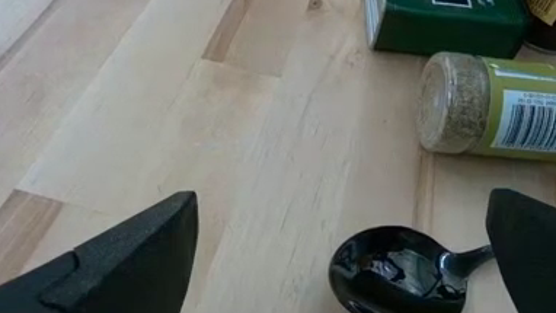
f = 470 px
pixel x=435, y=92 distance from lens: 8.1in
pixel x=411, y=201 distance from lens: 8.1in
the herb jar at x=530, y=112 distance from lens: 7.4in
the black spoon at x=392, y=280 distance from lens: 6.2in
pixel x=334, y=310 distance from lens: 7.0in
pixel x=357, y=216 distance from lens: 7.9in
